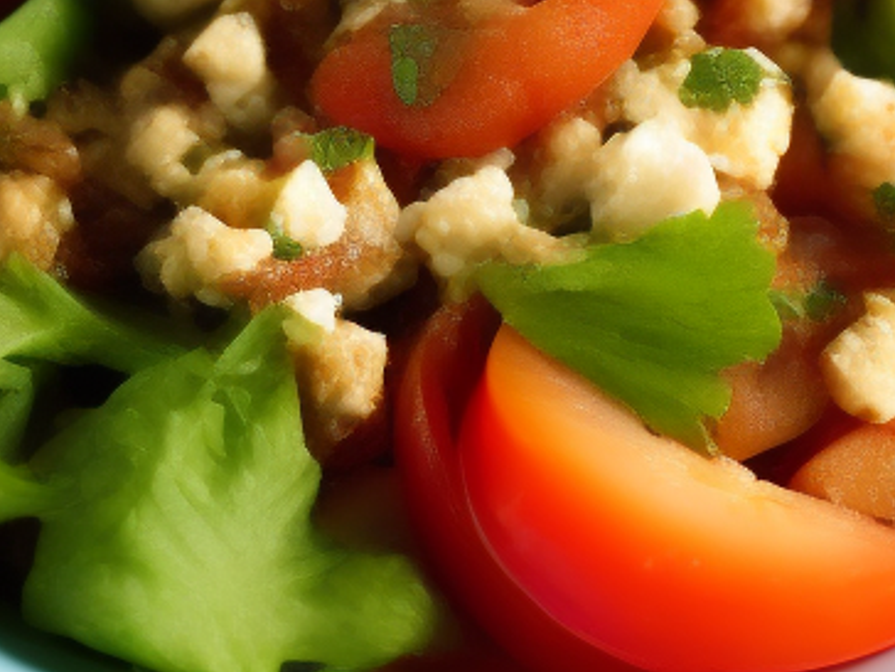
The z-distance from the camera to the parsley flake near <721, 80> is 27.5 cm.
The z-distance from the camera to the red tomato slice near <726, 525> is 24.5 cm.
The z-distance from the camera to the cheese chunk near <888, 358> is 26.0 cm.
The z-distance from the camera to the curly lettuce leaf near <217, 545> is 24.2 cm.
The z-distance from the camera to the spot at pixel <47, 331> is 25.4 cm.
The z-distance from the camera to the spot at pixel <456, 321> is 26.2 cm.
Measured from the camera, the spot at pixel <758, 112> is 27.4 cm away.
